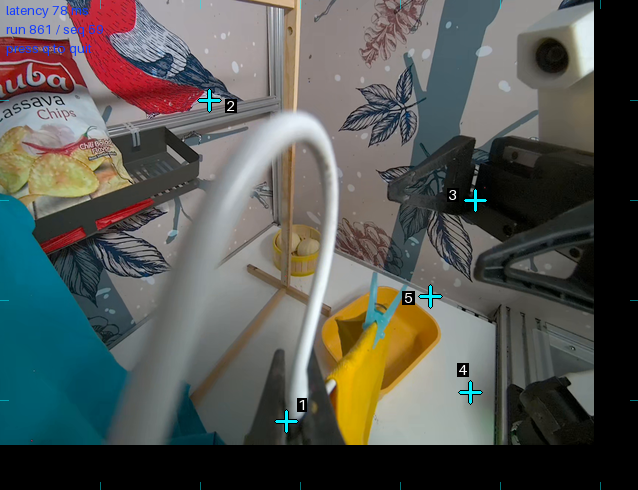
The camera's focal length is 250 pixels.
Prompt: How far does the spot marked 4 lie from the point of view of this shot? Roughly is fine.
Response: 52 cm

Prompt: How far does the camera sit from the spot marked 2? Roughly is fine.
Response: 63 cm

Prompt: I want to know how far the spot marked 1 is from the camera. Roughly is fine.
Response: 7 cm

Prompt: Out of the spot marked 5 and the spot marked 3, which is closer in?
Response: The spot marked 3

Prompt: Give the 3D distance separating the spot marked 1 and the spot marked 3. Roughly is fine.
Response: 24 cm

